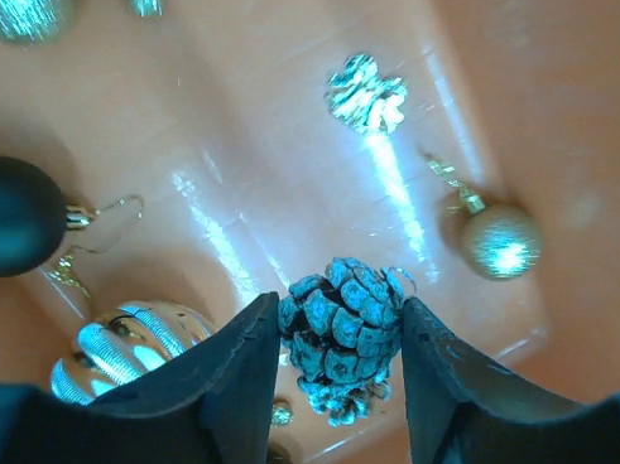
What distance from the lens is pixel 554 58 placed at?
0.547 ft

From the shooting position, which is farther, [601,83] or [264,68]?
[264,68]

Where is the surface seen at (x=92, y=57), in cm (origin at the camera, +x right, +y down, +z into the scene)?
(-9.0, -7.3, 21.3)

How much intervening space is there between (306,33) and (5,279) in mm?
170

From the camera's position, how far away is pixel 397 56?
8.89 inches

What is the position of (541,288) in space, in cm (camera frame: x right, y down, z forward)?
(13.0, 3.2, 26.7)

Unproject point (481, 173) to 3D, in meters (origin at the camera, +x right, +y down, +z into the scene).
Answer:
(0.089, -0.030, 0.250)

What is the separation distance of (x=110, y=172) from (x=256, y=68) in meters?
0.081

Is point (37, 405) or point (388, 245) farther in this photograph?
point (388, 245)

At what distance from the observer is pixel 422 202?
9.91 inches

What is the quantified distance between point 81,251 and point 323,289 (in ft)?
0.508

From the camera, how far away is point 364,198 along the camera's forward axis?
0.811 feet

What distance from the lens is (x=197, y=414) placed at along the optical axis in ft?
0.136

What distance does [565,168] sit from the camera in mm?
194

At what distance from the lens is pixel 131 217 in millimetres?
237

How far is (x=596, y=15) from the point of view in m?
0.142

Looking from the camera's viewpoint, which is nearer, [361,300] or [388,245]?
[361,300]

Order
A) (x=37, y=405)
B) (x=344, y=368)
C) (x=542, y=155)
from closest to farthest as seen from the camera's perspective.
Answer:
(x=37, y=405), (x=344, y=368), (x=542, y=155)

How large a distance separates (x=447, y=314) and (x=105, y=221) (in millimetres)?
186

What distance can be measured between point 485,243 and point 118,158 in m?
0.174

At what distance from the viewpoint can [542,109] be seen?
18.7 cm

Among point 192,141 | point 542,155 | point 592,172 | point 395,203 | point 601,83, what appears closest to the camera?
point 601,83

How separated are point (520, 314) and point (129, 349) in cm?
21.5
